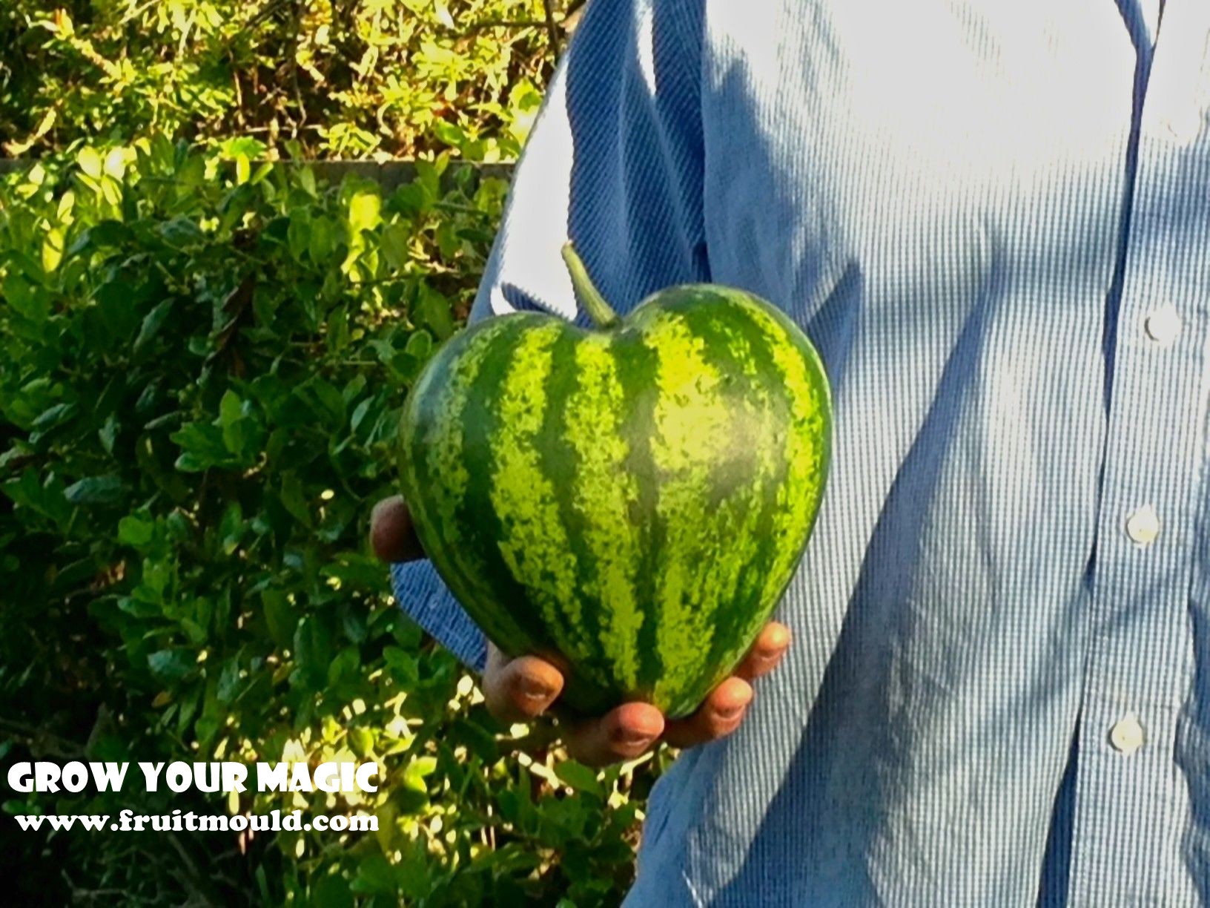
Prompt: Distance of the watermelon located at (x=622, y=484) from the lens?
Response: 91.7 centimeters

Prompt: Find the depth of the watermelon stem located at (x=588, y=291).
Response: 97.6 centimeters

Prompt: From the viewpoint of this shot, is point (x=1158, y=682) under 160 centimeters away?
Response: yep

